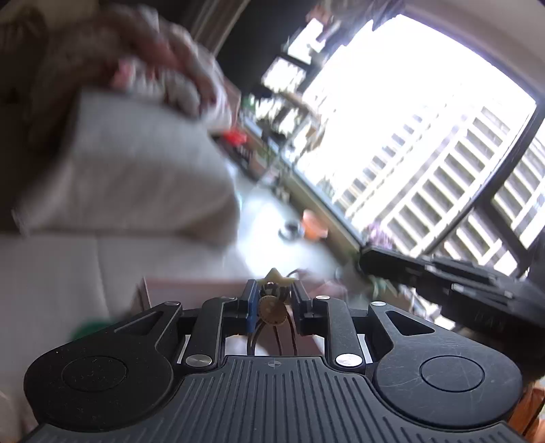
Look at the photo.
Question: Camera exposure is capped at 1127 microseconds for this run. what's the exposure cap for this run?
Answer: 1127 microseconds

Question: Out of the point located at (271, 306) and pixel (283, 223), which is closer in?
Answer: the point located at (271, 306)

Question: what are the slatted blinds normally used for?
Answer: blocking or controlling daylight

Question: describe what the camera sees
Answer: A dim, tilted indoor view with black gripper parts in the foreground, a pale box-like container and light surfaces behind them, and bright slatted blinds on the right.

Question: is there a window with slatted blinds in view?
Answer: Yes, there's a bright window with slatted blinds.

